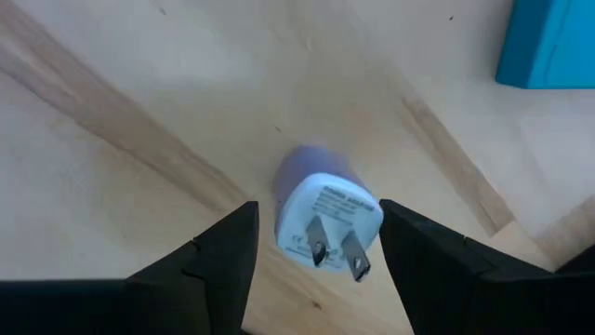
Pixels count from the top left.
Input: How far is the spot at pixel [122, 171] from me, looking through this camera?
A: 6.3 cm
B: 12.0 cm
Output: B
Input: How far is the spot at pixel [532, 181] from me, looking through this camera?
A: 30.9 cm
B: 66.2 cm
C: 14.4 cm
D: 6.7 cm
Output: C
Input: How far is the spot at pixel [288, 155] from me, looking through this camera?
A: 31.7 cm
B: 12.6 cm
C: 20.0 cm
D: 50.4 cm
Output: B
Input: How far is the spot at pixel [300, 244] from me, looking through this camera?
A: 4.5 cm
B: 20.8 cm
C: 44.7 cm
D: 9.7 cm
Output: D
